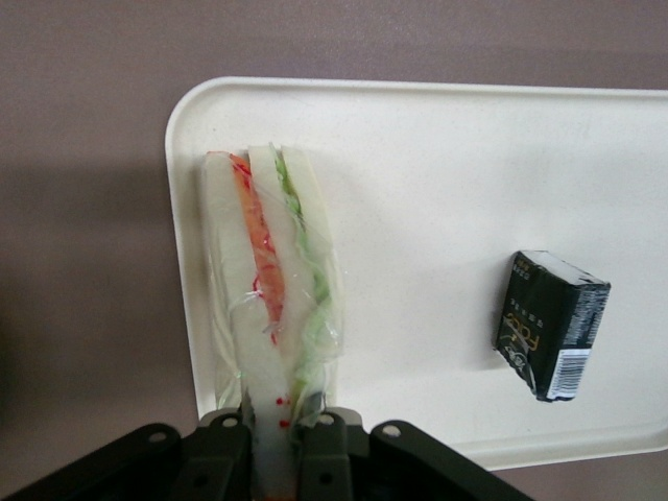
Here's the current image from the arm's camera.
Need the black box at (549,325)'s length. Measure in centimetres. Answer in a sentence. From one end to the other, the black box at (549,325) is roughly 8 cm.
